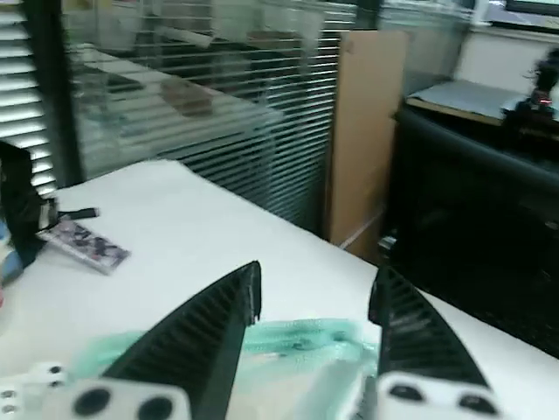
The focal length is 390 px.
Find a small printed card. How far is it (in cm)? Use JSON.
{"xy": [83, 238], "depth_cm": 50.1}
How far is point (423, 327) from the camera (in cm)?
9.7
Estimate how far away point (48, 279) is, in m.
0.47
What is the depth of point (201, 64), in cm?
77.6
